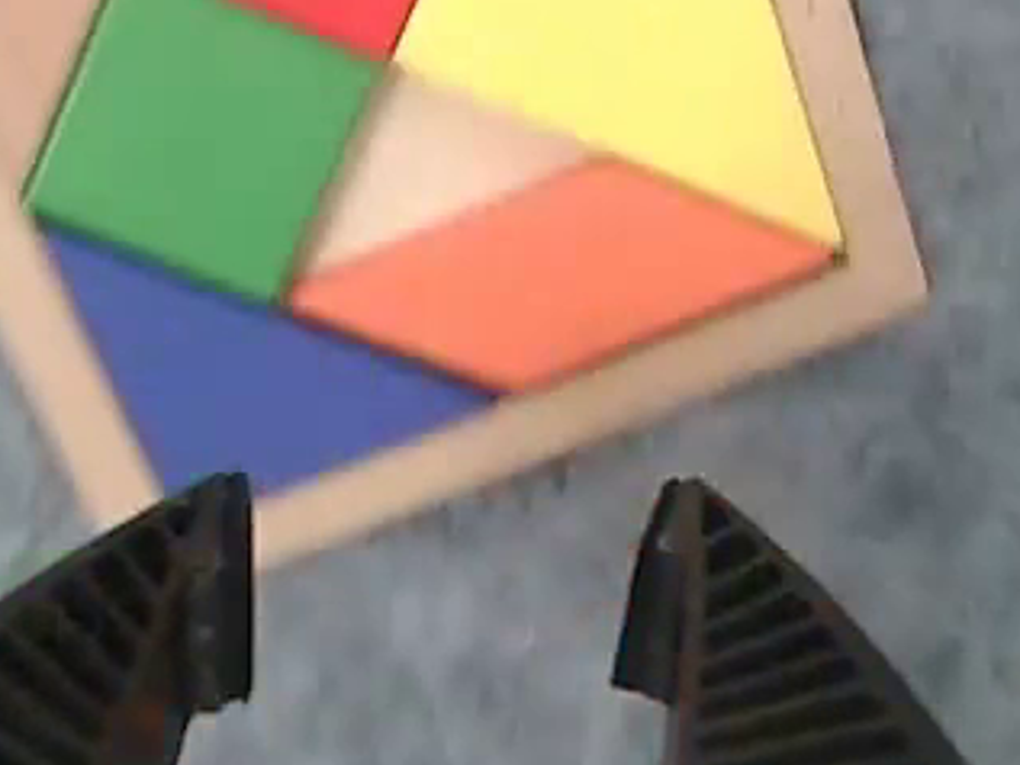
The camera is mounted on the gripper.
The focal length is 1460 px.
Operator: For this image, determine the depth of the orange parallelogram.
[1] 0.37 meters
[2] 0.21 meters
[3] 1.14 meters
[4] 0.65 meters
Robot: 2
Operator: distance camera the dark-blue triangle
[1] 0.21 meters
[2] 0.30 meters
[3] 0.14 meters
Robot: 1
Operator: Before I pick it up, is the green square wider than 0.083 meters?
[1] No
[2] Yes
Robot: 1
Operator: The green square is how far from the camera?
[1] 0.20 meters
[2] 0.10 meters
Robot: 1
